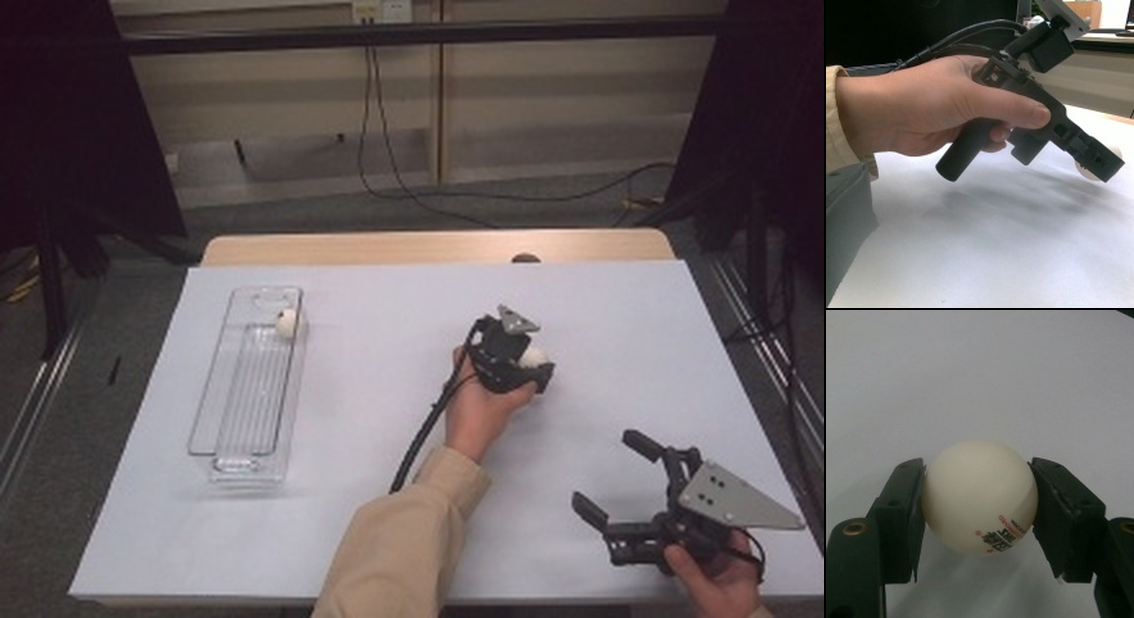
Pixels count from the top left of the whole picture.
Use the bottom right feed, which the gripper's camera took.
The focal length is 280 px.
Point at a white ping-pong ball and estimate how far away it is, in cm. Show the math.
Pixel: (978, 496)
Opposite edges: (980, 441), (980, 553)
Apparent span = 553 − 441 = 112 px
Real span ≈ 3.0 cm
Distance from the camera = focal length × real span ÷ apparent span = 280 × 3.0 ÷ 112 = 7.5 cm
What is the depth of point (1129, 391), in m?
0.203
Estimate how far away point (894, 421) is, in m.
0.160
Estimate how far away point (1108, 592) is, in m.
0.065
